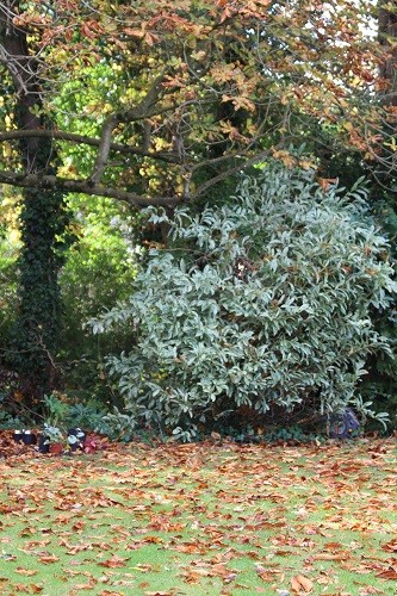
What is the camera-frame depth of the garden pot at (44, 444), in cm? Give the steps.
Edge pixels: (43, 434), (42, 453)
Actual span across the line of sight ≈ 20.1 cm
Apparent span = sqrt((43 - 42)^2 + (453 - 434)^2) = 19 px
Focal length ≈ 1090 px
Depth = focal length * actual span / apparent span = 1090 * 20.1 / 19 = 1153.1 cm
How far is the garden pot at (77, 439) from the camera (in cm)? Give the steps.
Edge pixels: (75, 427), (75, 451)
Actual span across the line of sight ≈ 24.9 cm
Apparent span = 451 - 427 = 24 px
Depth = focal length * actual span / apparent span = 1090 * 24.9 / 24 = 1130.9 cm
